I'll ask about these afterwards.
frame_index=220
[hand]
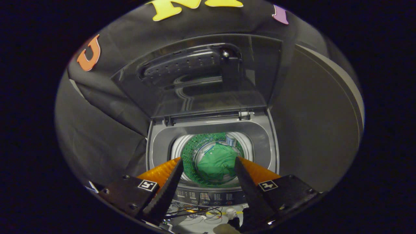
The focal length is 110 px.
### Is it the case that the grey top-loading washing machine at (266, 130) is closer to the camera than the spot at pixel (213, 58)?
No.

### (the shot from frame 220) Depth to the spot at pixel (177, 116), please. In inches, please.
Maybe 11.6in.

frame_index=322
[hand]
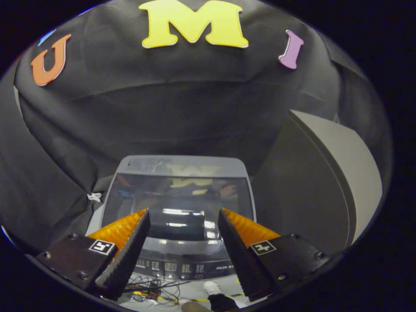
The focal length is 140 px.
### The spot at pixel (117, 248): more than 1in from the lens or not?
Yes.

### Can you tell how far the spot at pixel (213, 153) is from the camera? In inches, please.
Depth: 22.6in.

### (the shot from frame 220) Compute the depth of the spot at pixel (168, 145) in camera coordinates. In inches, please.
Somewhere near 14.1in.

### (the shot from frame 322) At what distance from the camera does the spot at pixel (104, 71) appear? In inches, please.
9.2in.

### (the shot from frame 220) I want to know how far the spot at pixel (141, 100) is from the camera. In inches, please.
The camera is 8.9in from the spot at pixel (141, 100).

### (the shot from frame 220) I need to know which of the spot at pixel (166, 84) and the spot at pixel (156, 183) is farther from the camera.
I'd go with the spot at pixel (166, 84).

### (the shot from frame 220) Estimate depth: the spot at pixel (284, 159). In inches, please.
I'd estimate 7.9in.

